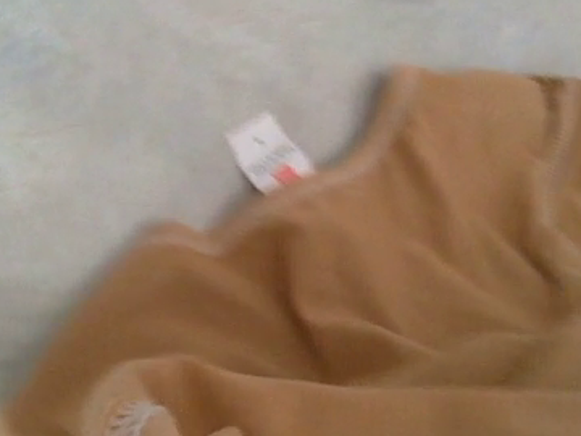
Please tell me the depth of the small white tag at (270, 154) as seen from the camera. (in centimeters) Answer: It's roughly 27.9 centimeters from the lens.
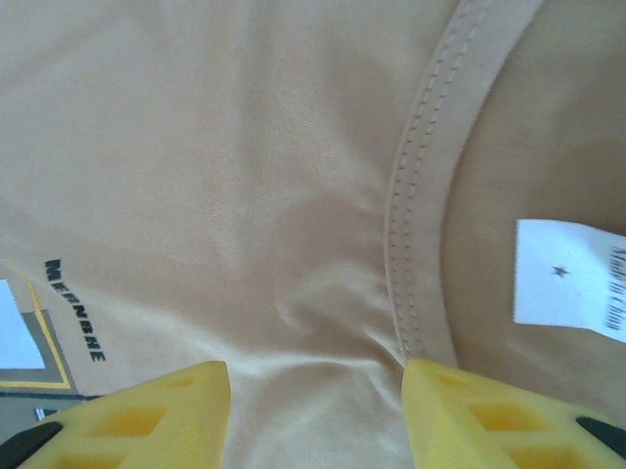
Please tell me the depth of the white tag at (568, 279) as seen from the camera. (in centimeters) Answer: It's roughly 8.7 centimeters from the lens.
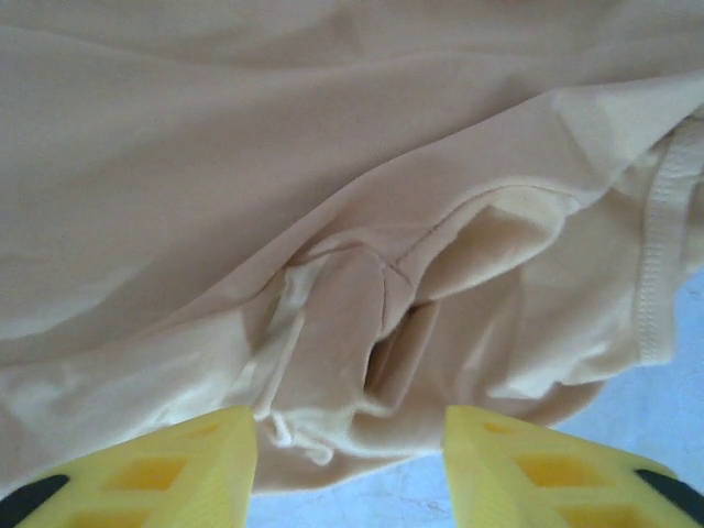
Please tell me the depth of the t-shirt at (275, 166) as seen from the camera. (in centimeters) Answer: It's roughly 16.1 centimeters from the lens.
